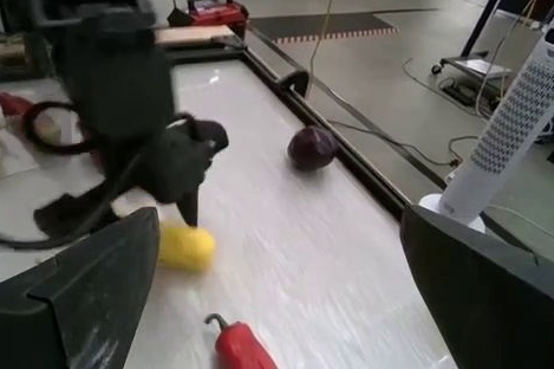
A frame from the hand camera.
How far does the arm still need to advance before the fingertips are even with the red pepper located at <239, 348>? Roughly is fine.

Around 0.14m

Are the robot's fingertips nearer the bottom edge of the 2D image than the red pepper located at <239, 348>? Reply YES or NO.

NO

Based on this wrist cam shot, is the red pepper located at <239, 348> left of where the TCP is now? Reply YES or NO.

YES

